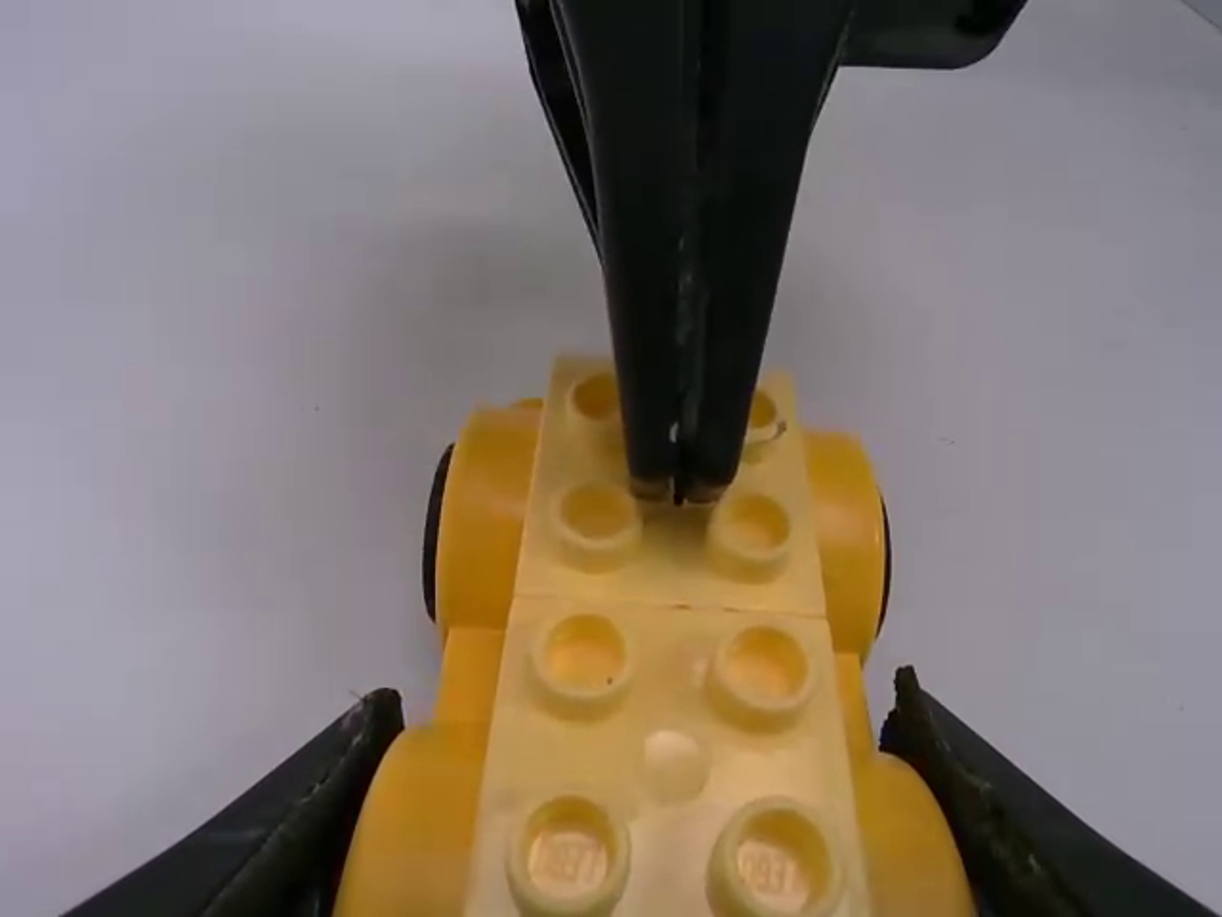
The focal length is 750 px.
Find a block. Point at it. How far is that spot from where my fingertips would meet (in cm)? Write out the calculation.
Where the fingertips would meet: at (631, 736), depth ≈ 9.5 cm
Block: at (669, 778), depth ≈ 6.2 cm
Ahead = object depth − fingertip depth = 6.2 − 9.5 = -3.3 cm
Right of the fingertips ≈ 0.3 cm
Down from the fingertips ≈ -0.8 cm
Straight-line distance = √(ahead² + right² + down²) = √((-3.3)² + 0.3² + (-0.8)²) = 3.4 cm
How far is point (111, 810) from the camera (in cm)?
9.4
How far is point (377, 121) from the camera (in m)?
0.214
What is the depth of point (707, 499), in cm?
7.7
